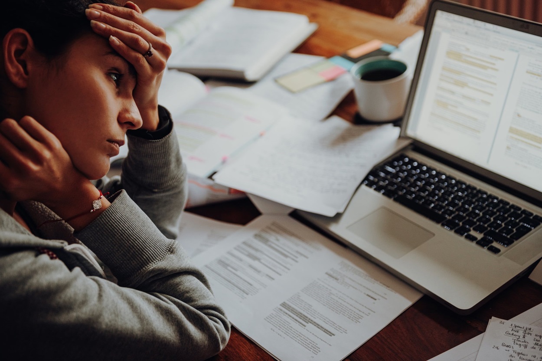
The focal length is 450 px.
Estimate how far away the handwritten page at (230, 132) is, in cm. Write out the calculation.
Edge pixels: (188, 172), (275, 103)
Actual size: about 26.1 cm
Apparent size = sqrt((275 - 188)^2 + (172 - 103)^2) = 111 px
Depth = focal length * actual size / apparent size = 450 * 26.1 / 111 = 105.8 cm
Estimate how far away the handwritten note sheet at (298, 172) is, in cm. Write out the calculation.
Edge pixels: (214, 178), (407, 141)
Actual size: about 40.8 cm
Apparent size = sqrt((407 - 214)^2 + (178 - 141)^2) = 197 px
Depth = focal length * actual size / apparent size = 450 * 40.8 / 197 = 93.2 cm
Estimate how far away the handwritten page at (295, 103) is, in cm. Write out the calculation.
Edge pixels: (229, 88), (352, 82)
Actual size: about 32.6 cm
Apparent size = sqrt((352 - 229)^2 + (88 - 82)^2) = 123 px
Depth = focal length * actual size / apparent size = 450 * 32.6 / 123 = 119.3 cm
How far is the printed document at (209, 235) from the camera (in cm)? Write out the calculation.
Edge pixels: (179, 227), (241, 227)
Actual size: about 11.6 cm
Apparent size = 241 - 179 = 62 px
Depth = focal length * actual size / apparent size = 450 * 11.6 / 62 = 84.2 cm
